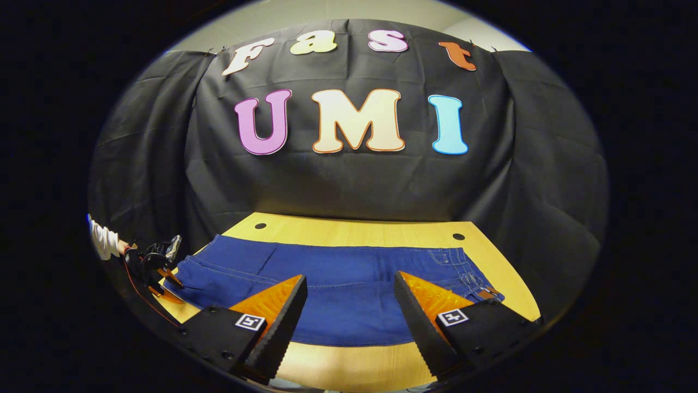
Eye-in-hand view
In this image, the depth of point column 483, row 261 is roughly 44.0 cm.
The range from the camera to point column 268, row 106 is 57.6 cm.
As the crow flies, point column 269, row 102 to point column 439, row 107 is 72.3 cm.
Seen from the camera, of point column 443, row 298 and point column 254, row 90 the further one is point column 254, row 90.
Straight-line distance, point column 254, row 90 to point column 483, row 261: 121.5 cm.
